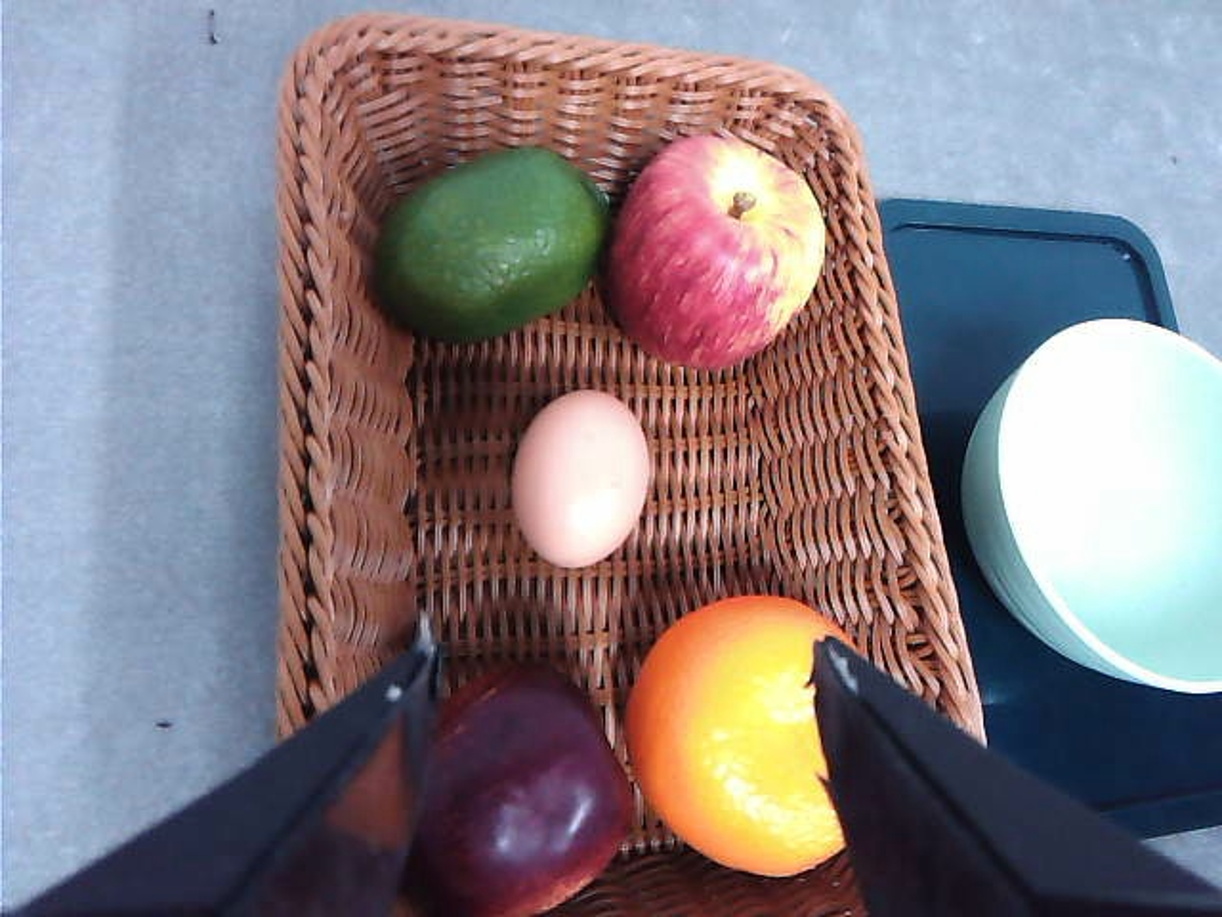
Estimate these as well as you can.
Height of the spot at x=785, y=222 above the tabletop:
8.0 cm.
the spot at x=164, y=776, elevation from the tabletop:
0.0 cm.
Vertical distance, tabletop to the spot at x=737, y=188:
7.7 cm.
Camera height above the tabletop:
30.0 cm.
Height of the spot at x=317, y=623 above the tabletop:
6.4 cm.
